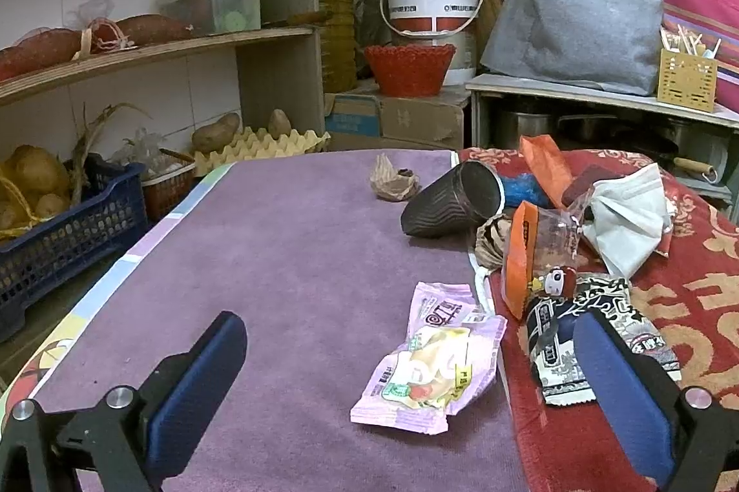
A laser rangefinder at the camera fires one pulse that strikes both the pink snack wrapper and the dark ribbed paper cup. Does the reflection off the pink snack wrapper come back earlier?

yes

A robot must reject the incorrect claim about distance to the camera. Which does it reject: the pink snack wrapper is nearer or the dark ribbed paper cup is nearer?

the dark ribbed paper cup is nearer

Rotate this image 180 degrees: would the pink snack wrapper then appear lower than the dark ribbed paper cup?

no

